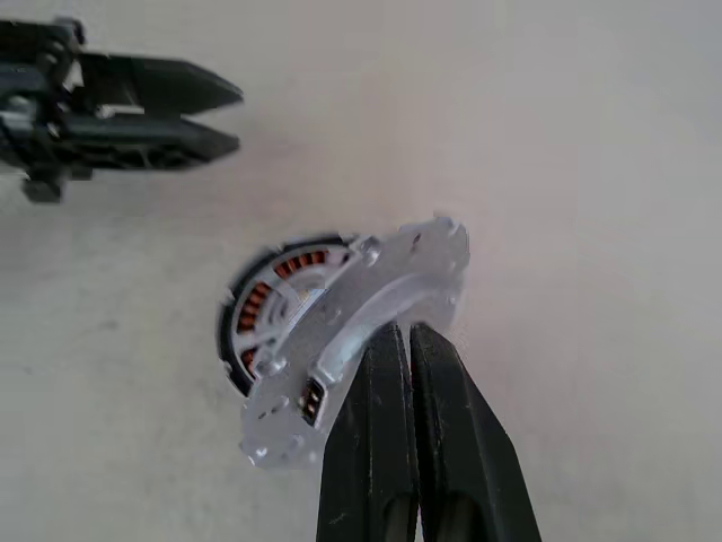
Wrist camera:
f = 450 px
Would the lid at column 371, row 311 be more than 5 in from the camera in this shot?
Nope.
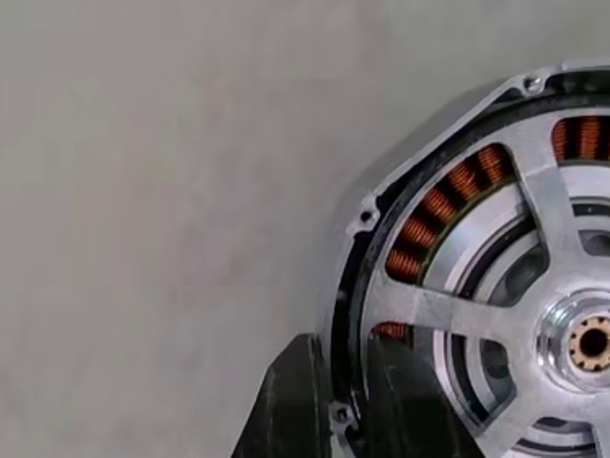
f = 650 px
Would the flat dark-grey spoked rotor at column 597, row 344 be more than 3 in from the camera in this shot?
Yep.
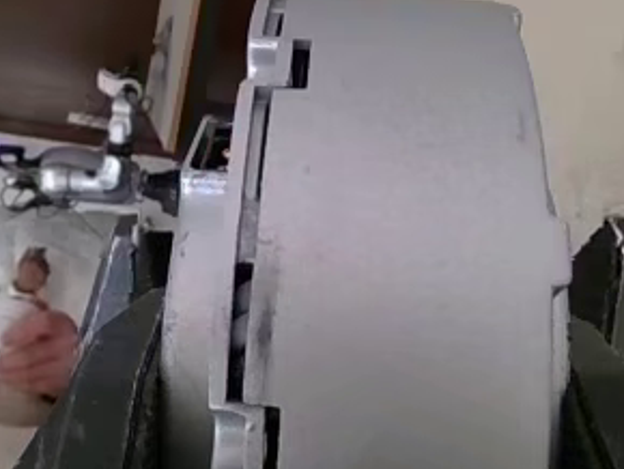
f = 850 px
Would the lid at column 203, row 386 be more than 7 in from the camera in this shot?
Nope.
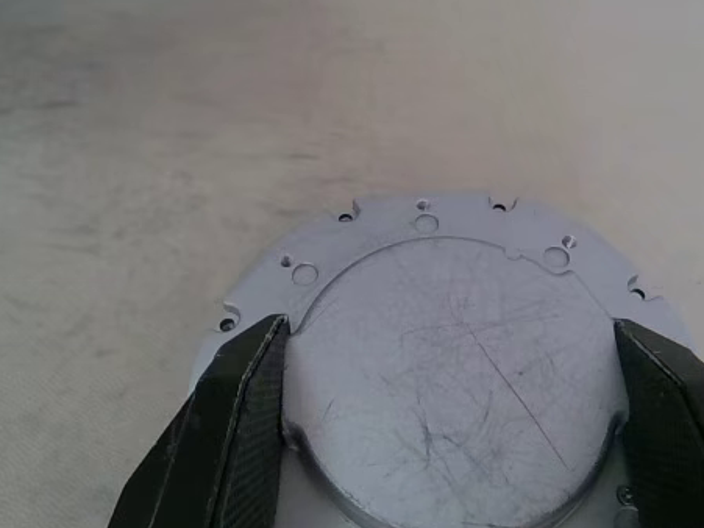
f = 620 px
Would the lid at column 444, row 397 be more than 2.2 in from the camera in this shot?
Yep.
